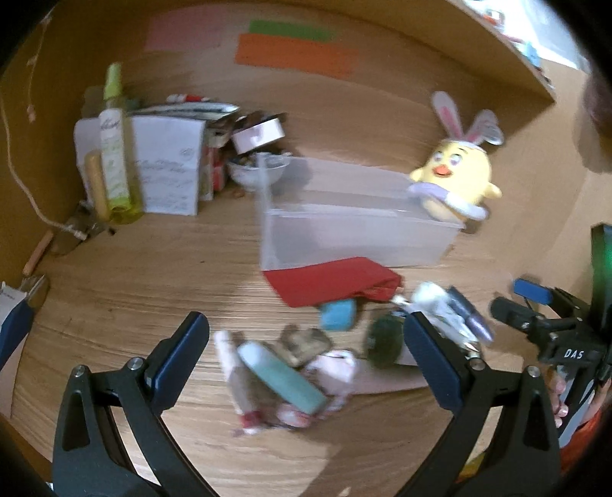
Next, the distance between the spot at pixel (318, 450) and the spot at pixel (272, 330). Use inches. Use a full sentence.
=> Measured point to point, the spot at pixel (318, 450) and the spot at pixel (272, 330) are 4.2 inches apart.
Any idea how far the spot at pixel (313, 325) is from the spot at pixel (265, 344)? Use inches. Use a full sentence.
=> The straight-line distance between the spot at pixel (313, 325) and the spot at pixel (265, 344) is 1.9 inches.
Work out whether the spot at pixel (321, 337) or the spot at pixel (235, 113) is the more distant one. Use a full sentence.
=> Between the spot at pixel (321, 337) and the spot at pixel (235, 113), the greater distance from the camera belongs to the spot at pixel (235, 113).
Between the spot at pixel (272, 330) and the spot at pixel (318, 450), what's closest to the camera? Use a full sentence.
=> Out of the spot at pixel (272, 330) and the spot at pixel (318, 450), closest to the camera is the spot at pixel (318, 450).
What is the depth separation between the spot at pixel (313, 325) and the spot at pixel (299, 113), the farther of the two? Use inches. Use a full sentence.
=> In this image, the spot at pixel (299, 113) is behind the spot at pixel (313, 325) by roughly 6.8 inches.
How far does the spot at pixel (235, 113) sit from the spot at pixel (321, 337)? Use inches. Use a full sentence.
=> The spot at pixel (321, 337) and the spot at pixel (235, 113) sit about 12.0 inches from each other.
